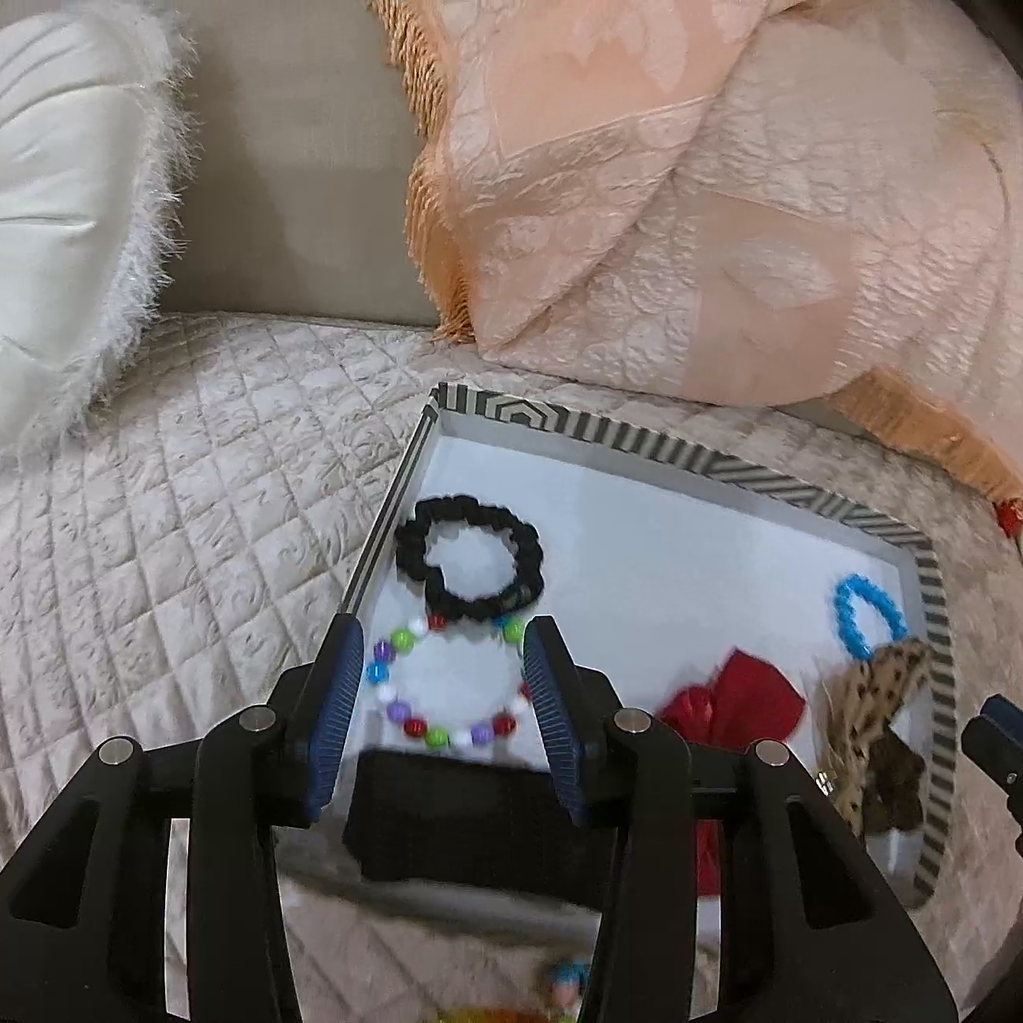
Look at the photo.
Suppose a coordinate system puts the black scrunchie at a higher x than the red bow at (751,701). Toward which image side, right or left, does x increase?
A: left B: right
A

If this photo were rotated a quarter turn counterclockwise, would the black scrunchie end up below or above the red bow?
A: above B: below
B

